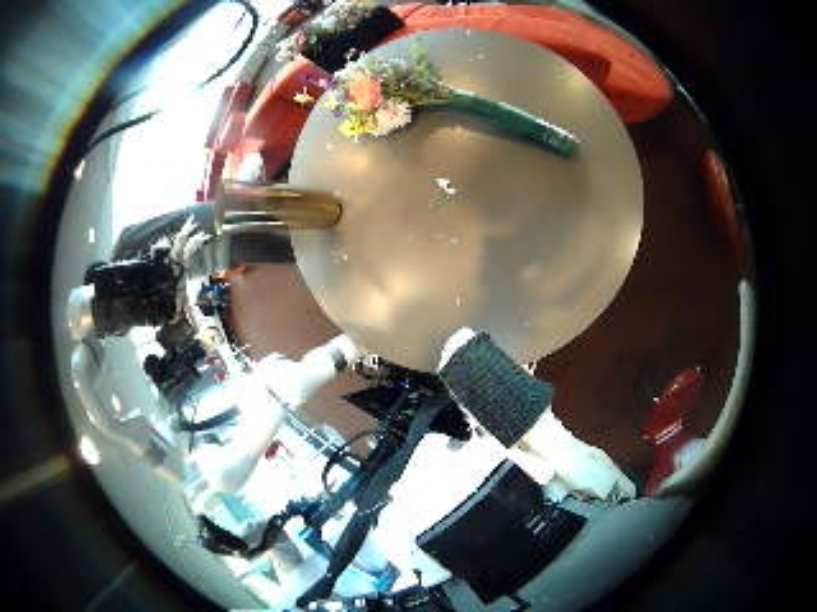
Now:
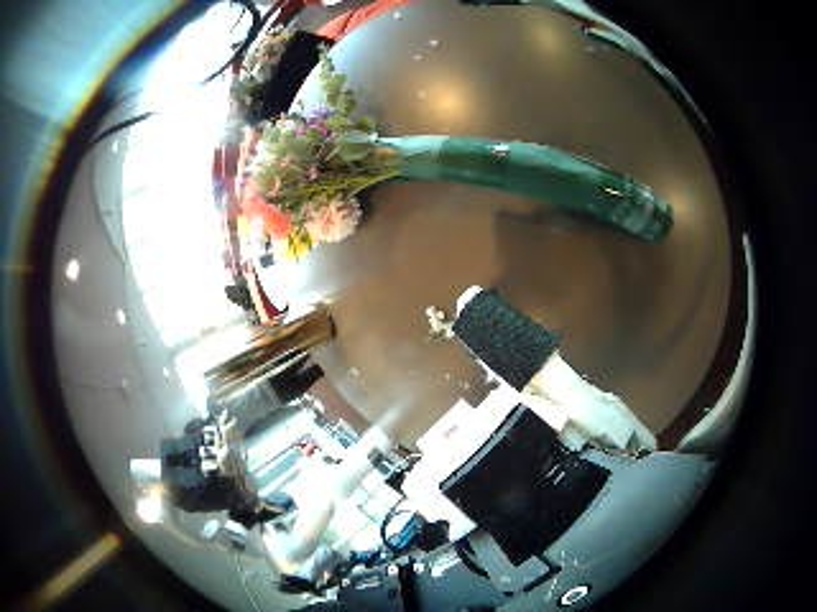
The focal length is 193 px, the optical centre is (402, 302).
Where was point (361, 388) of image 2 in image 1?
[345, 279]
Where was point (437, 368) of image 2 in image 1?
[433, 229]
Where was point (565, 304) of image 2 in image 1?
[521, 179]
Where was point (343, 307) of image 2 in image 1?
[360, 190]
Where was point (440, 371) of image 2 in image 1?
[435, 230]
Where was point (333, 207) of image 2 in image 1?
[401, 105]
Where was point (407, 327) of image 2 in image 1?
[416, 197]
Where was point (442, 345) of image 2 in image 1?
[442, 207]
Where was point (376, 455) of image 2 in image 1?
[341, 358]
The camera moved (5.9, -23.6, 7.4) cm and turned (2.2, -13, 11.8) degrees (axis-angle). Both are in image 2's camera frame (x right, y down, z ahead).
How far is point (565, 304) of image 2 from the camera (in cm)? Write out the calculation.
Same point in image 1: (521, 179)
Lens distortion: too large to triangulate
Depth by eye ≈ 13.8 cm
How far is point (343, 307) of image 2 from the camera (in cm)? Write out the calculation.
Same point in image 1: (360, 190)
Lens distortion: too large to triangulate
Depth by eye ≈ 35.5 cm
